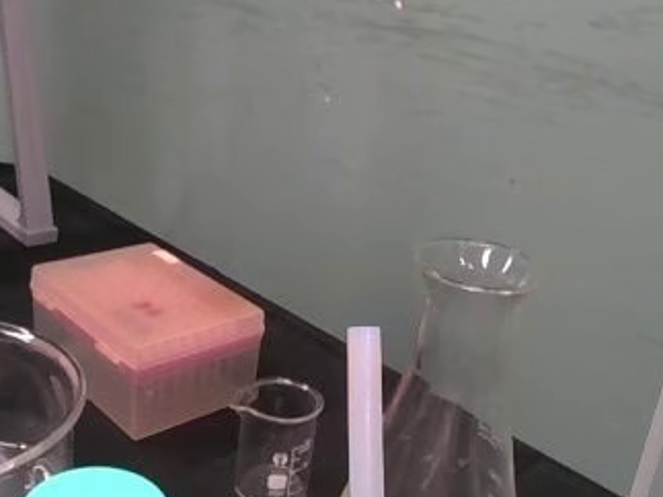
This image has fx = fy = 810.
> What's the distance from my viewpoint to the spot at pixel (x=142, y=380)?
15.7 inches
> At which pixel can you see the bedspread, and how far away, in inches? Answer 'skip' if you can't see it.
skip
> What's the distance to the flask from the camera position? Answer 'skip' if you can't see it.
11.3 inches
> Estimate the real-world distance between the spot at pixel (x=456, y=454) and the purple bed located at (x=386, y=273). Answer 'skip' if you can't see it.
skip
